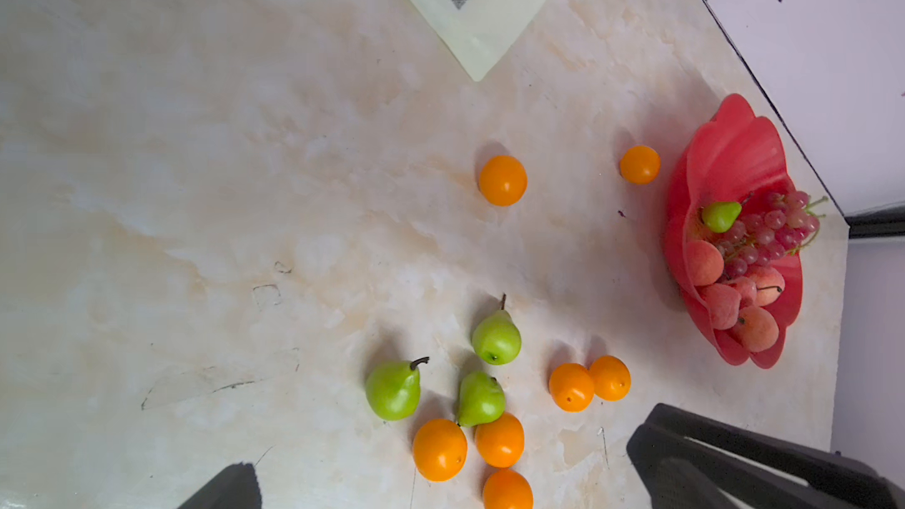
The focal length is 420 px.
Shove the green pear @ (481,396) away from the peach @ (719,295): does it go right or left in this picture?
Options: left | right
left
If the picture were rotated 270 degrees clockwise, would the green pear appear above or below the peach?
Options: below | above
below
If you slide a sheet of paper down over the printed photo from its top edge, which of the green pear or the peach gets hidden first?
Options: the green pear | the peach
the peach
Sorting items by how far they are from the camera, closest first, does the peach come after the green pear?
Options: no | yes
yes
